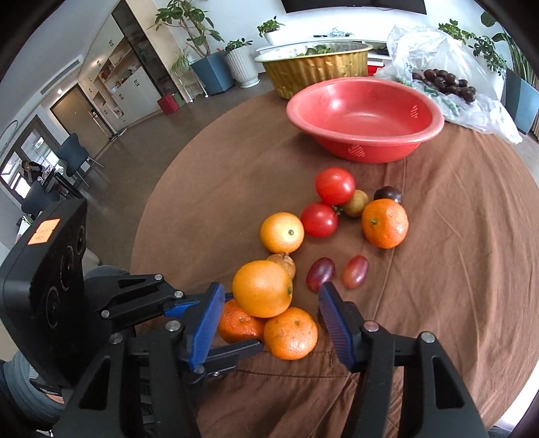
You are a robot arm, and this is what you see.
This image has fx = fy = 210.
Of the red bowl at (365,98) and the big orange at (261,288), the camera is farther from the red bowl.
A gripper closing on the big orange at (261,288) needs an opening of about 40 millimetres.
